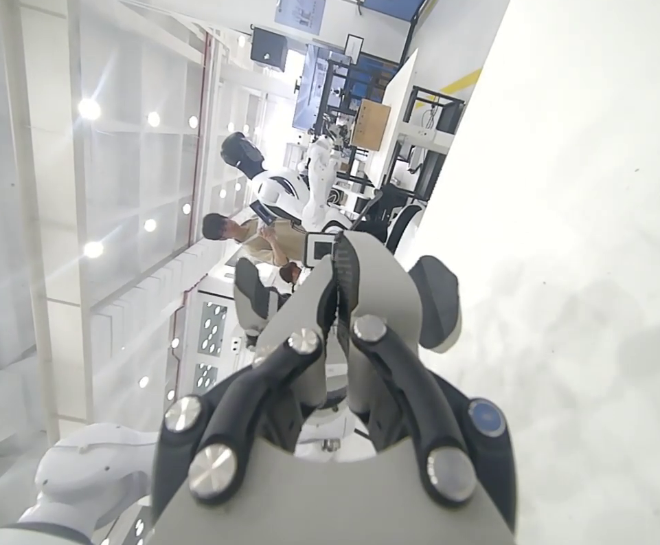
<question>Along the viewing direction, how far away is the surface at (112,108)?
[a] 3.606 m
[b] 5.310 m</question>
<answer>[a] 3.606 m</answer>
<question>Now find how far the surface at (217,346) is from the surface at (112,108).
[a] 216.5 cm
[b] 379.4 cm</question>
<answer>[b] 379.4 cm</answer>
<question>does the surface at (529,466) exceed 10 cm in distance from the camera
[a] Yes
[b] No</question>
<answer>[a] Yes</answer>
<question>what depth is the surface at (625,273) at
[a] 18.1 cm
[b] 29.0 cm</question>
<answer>[a] 18.1 cm</answer>
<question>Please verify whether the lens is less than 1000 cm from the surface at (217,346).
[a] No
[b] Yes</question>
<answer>[b] Yes</answer>
